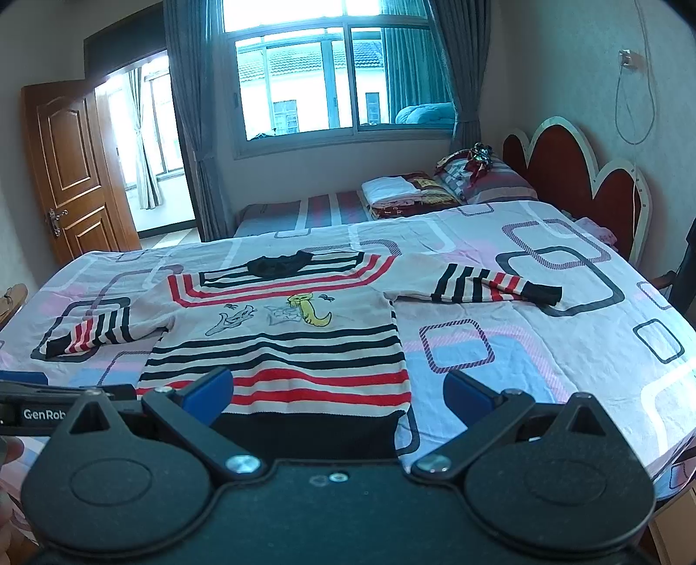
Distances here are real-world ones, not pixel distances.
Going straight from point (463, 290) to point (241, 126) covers 83.6 inches.
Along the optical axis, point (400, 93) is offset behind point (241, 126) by 43.2 inches.
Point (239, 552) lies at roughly 1.4 inches from the camera.
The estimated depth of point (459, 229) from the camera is 34.2 inches.
